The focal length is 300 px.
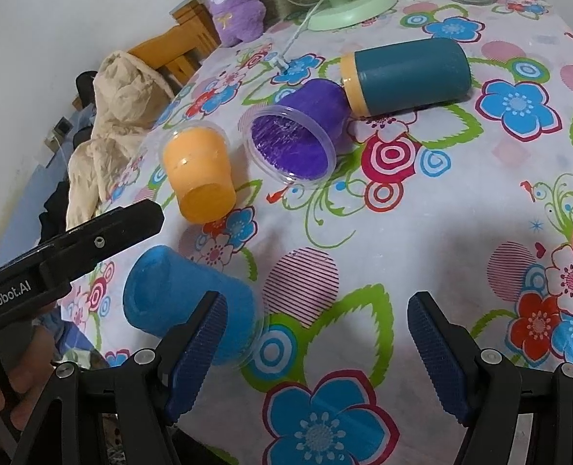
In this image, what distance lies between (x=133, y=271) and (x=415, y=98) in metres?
0.250

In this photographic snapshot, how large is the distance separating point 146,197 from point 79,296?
186 millimetres

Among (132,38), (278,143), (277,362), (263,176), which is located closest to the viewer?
(277,362)

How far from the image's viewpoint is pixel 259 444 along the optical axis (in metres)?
0.161

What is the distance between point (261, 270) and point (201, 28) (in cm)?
67.7

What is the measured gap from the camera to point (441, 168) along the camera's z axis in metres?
0.194

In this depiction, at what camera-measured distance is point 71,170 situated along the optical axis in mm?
602

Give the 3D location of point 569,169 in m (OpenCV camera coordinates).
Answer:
(0.202, -0.043, 0.138)

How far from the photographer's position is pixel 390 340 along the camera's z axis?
15.9 centimetres

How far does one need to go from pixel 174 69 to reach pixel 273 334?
0.871 meters

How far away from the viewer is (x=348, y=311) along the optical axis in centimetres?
18.1

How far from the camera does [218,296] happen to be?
0.373 ft

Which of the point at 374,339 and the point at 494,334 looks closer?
the point at 494,334

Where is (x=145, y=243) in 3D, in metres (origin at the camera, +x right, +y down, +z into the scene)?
(-0.169, 0.015, 0.330)

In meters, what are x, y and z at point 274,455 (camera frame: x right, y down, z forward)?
(-0.011, 0.143, 0.153)

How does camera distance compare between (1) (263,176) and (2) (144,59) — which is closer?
(1) (263,176)

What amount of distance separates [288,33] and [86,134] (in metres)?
0.899

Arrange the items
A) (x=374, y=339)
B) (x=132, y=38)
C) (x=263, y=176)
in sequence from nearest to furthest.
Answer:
(x=374, y=339)
(x=263, y=176)
(x=132, y=38)

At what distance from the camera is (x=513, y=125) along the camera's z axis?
178 millimetres

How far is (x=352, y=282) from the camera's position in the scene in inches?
7.45

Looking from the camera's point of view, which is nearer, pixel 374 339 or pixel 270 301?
pixel 374 339

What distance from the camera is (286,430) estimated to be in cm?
15.9
